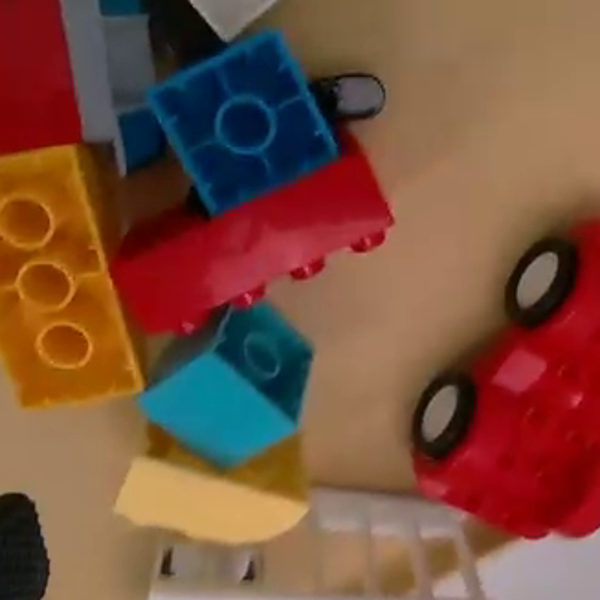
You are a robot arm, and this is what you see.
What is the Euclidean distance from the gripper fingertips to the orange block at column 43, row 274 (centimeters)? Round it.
I'd put it at 13 centimeters.
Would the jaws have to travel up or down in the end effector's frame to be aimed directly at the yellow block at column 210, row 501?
Move down.
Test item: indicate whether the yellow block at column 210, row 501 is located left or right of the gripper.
That's left.
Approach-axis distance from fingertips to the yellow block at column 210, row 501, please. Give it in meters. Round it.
0.08 meters forward.
